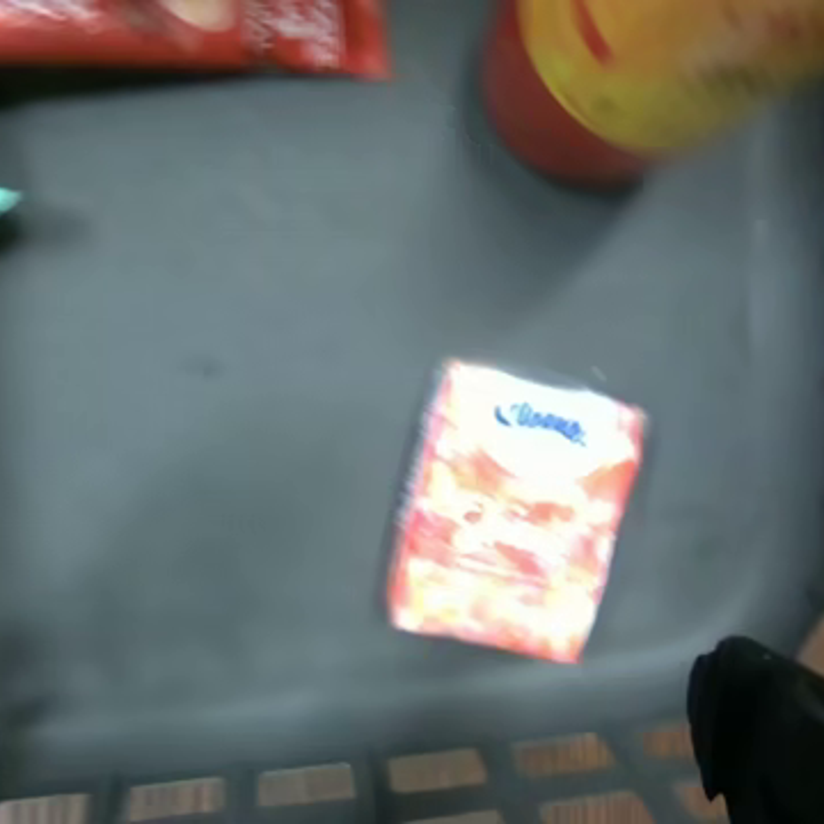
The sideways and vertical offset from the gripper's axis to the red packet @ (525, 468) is 4.6 cm right and 2.6 cm down.
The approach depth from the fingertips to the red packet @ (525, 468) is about 9.7 cm.
